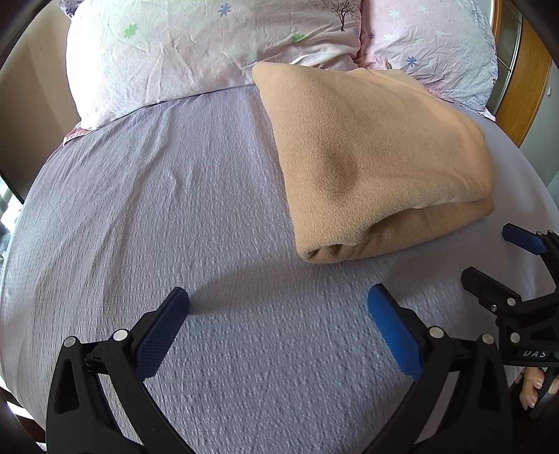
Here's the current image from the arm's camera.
Give a pixel on a lilac bed sheet, and its distance along the optical axis in inches.

(175, 210), 5.7 in

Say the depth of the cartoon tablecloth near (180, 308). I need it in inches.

not visible

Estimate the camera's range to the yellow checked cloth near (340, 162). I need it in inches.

yellow checked cloth not visible

Along the viewing direction, how far away is the tan fleece cloth near (367, 157), in inches?

4.3 in

